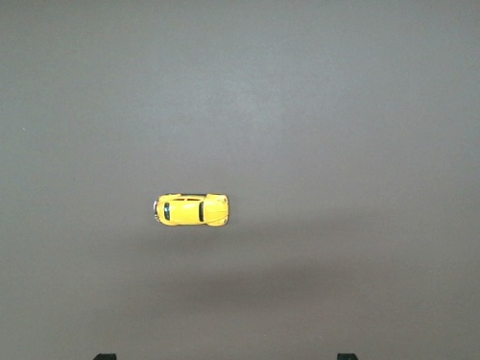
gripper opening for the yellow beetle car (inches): 1.8
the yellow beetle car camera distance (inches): 21.1
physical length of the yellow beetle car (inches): 4.3
